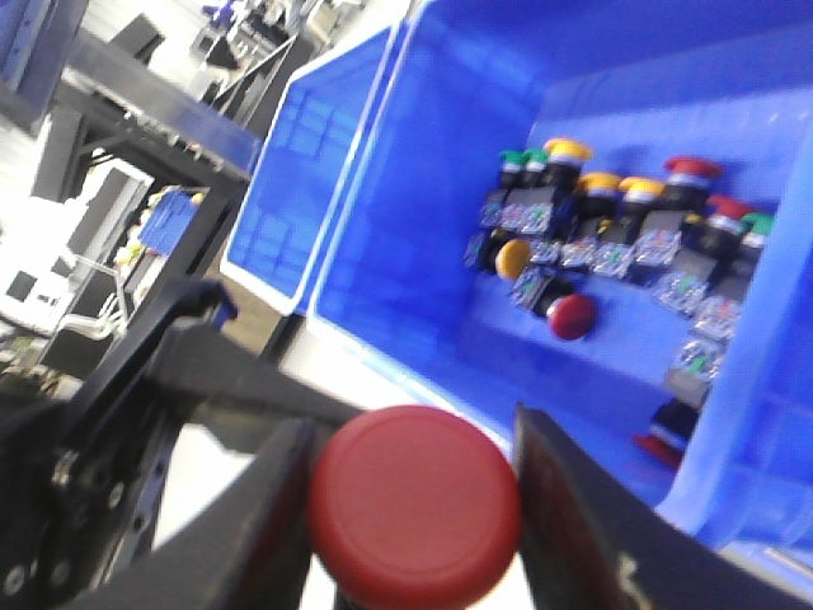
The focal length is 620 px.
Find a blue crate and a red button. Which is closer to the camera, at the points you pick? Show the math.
Blue crate: at (275, 254), depth ≈ 97.1 cm
Red button: at (413, 502), depth ≈ 9.5 cm
Comparison: 9.5 < 97.1
Closer to the camera: red button
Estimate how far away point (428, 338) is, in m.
0.625
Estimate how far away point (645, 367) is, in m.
0.441
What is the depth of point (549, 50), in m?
0.578
